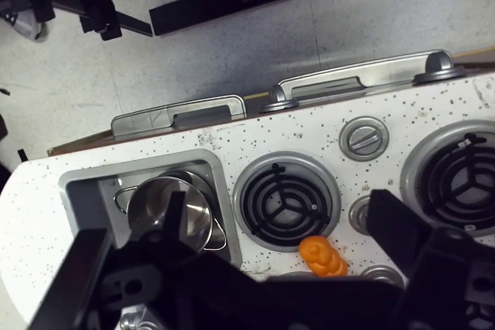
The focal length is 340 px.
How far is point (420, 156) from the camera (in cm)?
37.7
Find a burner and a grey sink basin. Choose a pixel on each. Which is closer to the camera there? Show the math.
Burner: pixel (286, 196), depth ≈ 42.7 cm
Grey sink basin: pixel (90, 186), depth ≈ 54.4 cm
Depths: 42.7 < 54.4
Closer to the camera: burner
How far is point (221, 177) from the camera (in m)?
0.447
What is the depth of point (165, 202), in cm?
49.4
